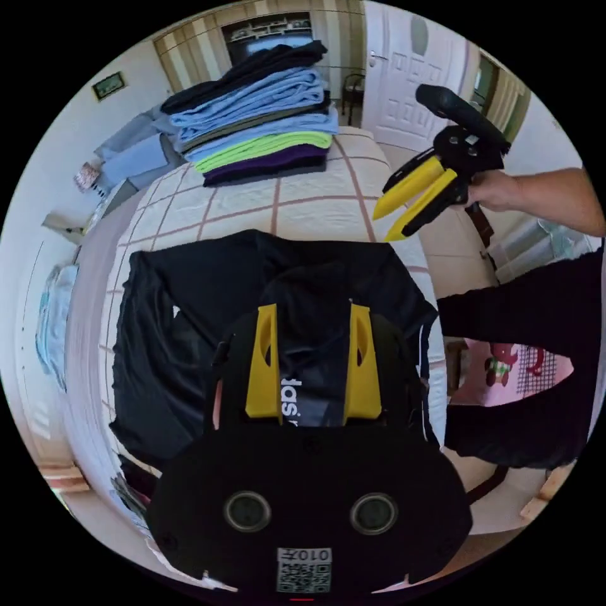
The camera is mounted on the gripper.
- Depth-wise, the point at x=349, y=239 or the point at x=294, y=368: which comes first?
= point at x=294, y=368
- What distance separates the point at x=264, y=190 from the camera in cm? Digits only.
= 35.9
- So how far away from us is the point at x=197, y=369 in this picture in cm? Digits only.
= 25.6
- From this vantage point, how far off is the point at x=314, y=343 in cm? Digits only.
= 23.4
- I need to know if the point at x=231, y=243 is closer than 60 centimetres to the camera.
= yes
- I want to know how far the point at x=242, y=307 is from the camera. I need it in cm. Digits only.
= 27.9
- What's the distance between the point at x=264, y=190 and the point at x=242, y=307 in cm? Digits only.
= 29.0
